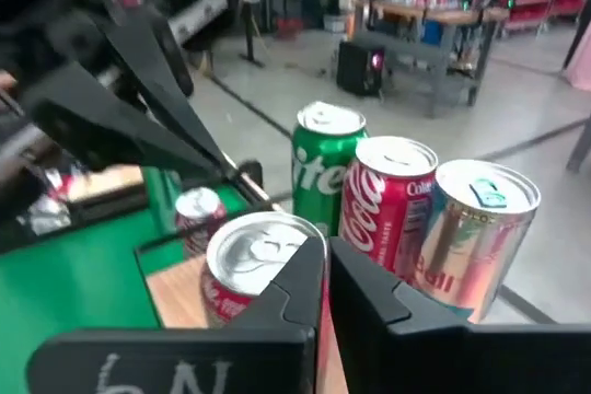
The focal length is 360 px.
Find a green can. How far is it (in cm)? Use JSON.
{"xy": [328, 131], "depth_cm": 26.7}
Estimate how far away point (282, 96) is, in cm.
344.3
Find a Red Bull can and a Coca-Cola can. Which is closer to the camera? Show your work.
Red Bull can: pixel (485, 196), depth ≈ 17.7 cm
Coca-Cola can: pixel (387, 186), depth ≈ 21.9 cm
Compare the depths: 17.7 < 21.9
Closer: Red Bull can
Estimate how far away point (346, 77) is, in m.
3.48
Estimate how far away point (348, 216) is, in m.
0.25
